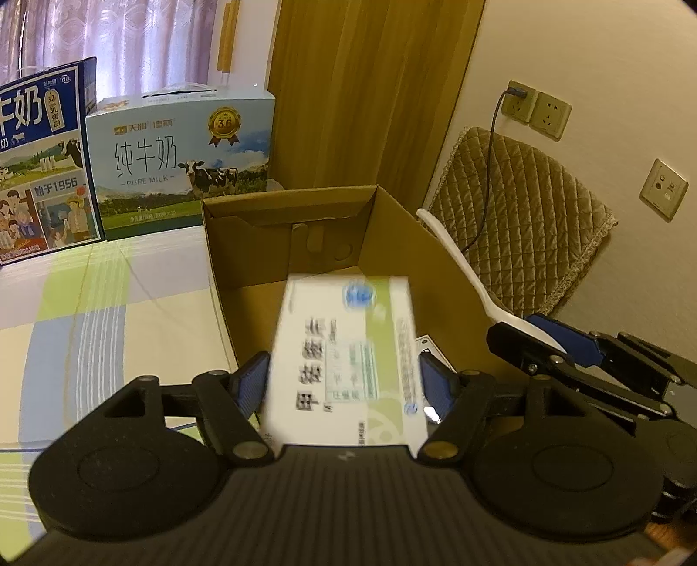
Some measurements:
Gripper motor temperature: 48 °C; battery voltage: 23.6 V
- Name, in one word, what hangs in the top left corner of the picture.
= Curtain
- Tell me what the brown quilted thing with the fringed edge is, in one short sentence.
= It is a quilted piece of fabric, like a mat or a cover.
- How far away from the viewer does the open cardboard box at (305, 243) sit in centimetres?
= 38.0
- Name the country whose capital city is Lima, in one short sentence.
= Lima is the capital of Peru.
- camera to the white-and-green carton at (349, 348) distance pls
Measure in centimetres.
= 14.1
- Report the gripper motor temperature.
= 48 °C
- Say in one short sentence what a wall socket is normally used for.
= It is used to plug in electrical devices so they get power.
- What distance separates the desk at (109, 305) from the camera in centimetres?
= 31.5
